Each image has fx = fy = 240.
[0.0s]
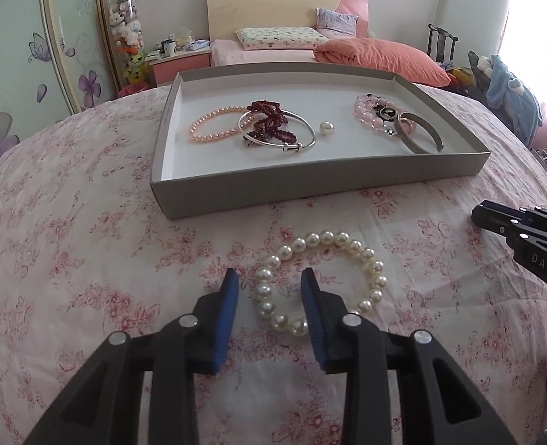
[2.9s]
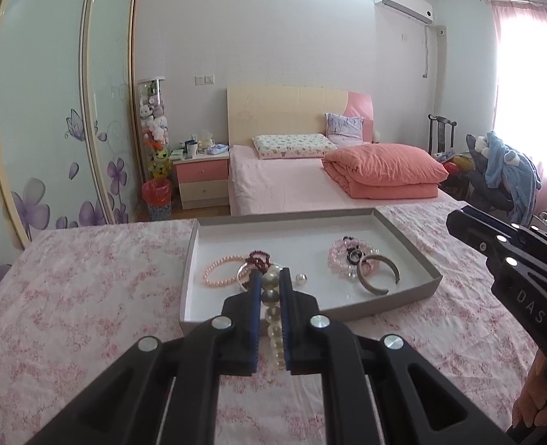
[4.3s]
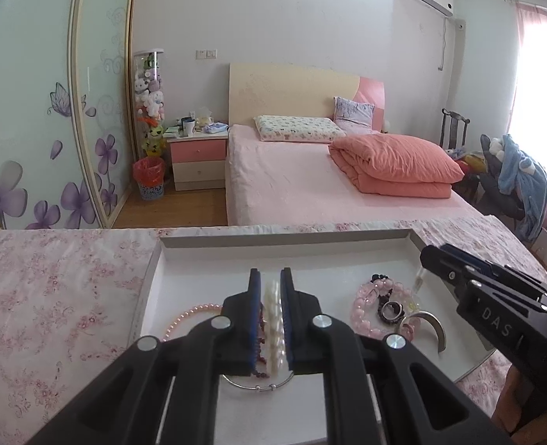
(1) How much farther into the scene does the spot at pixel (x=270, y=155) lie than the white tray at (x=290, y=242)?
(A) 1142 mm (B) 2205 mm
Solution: (A)
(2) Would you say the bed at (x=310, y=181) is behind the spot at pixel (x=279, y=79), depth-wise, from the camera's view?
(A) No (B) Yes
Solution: (A)
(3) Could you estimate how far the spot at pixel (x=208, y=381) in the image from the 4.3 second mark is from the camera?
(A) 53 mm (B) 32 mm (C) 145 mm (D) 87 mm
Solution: (A)
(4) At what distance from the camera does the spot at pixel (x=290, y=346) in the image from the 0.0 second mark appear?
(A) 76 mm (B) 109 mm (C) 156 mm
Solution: (B)
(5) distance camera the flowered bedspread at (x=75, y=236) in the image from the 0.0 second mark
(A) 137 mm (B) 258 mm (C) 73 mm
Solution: (A)
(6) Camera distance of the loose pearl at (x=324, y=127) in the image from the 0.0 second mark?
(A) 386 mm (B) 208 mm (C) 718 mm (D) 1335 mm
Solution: (B)
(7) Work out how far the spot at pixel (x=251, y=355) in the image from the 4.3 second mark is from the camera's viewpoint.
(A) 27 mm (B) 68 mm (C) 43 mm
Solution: (B)
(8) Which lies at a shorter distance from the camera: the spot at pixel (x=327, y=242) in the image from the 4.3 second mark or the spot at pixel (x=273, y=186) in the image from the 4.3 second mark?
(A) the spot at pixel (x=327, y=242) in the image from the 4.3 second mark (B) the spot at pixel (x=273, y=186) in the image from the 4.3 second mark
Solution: (A)
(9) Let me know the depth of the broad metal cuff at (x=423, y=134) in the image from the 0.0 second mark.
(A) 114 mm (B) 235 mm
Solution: (B)
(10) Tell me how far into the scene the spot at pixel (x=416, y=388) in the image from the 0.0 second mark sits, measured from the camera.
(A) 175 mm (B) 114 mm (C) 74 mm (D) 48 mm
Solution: (D)
